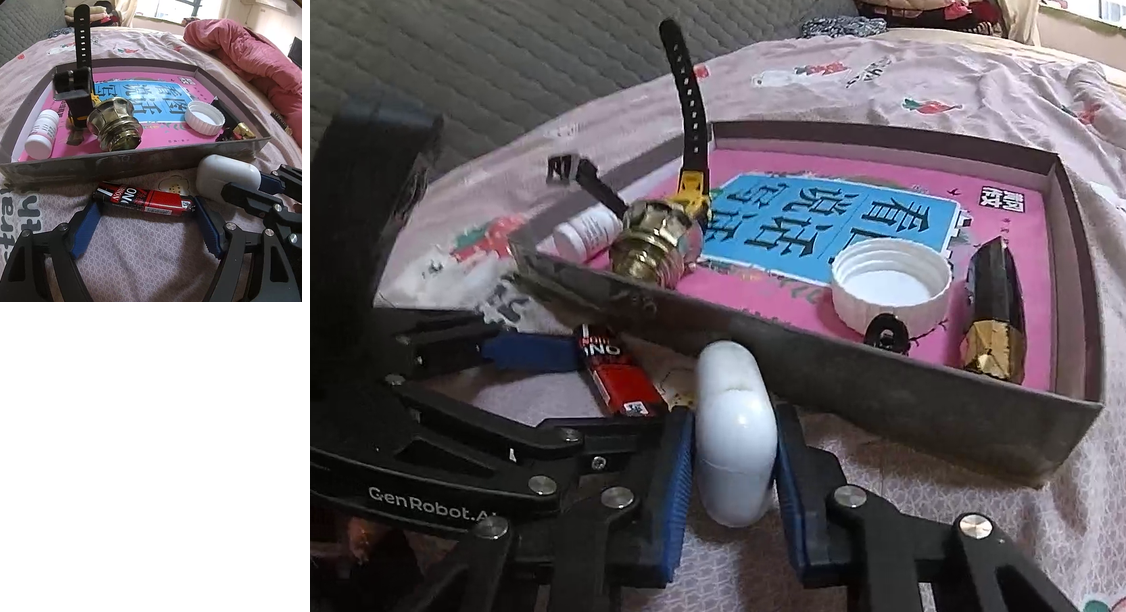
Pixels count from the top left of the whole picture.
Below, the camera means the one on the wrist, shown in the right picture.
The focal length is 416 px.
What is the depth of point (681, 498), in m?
0.086
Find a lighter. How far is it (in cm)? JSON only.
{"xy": [621, 382], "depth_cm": 16.3}
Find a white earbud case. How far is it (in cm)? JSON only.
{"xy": [736, 446], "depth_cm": 9.9}
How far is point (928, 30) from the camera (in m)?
1.240
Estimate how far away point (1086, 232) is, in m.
0.135
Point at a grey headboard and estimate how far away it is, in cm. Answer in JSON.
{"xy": [502, 13], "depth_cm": 54.3}
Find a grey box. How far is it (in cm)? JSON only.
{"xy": [874, 379], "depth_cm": 11.6}
